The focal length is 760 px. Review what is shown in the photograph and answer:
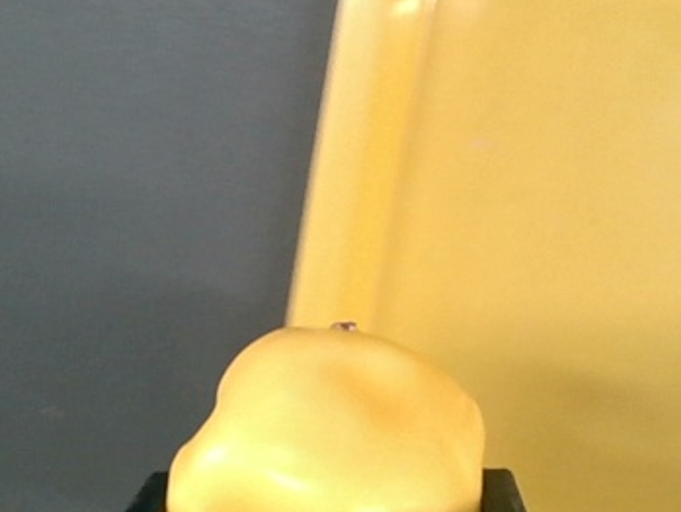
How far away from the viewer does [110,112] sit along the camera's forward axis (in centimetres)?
29.1

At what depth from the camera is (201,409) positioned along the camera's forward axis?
0.306 metres

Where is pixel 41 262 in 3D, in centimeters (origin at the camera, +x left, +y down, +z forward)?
(11.8, 0.3, 30.7)

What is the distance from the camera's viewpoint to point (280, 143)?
0.282m

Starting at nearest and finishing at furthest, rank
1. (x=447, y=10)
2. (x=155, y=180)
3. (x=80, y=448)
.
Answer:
(x=447, y=10)
(x=155, y=180)
(x=80, y=448)

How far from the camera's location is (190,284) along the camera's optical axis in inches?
11.71

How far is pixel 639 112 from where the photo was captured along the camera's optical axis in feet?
0.837

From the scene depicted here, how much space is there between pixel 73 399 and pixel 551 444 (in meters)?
0.192

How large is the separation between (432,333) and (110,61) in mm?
158

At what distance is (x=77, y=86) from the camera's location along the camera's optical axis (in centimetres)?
29.2

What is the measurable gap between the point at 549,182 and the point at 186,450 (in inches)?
6.48

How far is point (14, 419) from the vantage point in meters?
0.322

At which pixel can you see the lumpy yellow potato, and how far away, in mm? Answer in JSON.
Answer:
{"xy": [328, 487], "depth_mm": 136}

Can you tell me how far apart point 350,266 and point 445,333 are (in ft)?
0.159

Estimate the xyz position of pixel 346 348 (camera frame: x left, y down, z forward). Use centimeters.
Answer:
(-0.1, 2.0, 16.2)

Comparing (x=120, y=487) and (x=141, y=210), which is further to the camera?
(x=120, y=487)

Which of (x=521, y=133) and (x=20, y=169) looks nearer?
(x=521, y=133)

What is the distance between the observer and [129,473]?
317mm
